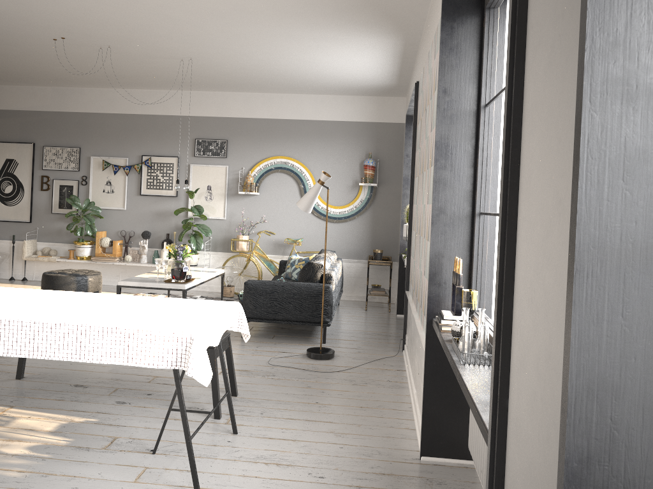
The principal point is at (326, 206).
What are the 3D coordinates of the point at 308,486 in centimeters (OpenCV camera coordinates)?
(-9, 139, 280)

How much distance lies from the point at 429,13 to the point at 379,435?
125 inches

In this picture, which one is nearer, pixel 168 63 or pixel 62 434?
pixel 62 434

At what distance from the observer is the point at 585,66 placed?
854 millimetres

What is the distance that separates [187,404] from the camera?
12.5 feet

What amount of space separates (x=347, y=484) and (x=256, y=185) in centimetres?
574

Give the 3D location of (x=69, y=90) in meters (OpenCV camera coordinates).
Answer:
(-3.95, -1.78, 8.66)

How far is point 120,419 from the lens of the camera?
352 cm

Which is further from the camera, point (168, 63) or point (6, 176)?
point (6, 176)

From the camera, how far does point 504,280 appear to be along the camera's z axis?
4.48 ft

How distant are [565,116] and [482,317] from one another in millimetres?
1549

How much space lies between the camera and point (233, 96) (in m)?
8.43

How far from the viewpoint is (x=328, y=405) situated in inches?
155

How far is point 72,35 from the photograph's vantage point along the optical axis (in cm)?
578

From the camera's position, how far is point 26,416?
138 inches

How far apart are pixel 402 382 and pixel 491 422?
326 cm

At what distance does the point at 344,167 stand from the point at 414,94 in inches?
115

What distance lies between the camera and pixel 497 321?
4.52 ft

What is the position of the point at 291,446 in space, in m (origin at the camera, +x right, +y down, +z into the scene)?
(-0.20, 1.39, 3.25)

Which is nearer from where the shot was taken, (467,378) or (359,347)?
(467,378)

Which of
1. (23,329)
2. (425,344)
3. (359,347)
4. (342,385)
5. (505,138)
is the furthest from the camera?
(359,347)

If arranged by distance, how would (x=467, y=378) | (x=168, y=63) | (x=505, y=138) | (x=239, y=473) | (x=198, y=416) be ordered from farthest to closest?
(x=168, y=63), (x=198, y=416), (x=239, y=473), (x=467, y=378), (x=505, y=138)

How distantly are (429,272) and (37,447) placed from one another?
7.71ft
